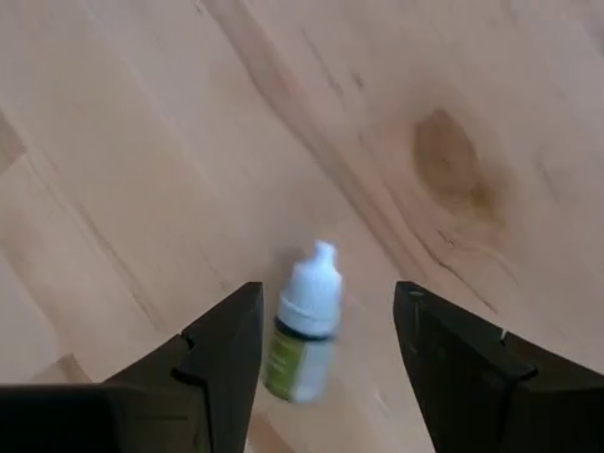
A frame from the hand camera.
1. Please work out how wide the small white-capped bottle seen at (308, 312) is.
Around 19 millimeters across.
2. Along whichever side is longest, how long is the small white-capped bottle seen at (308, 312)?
Best guess, 54 millimeters.
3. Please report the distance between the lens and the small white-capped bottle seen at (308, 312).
About 125 millimeters from the camera.
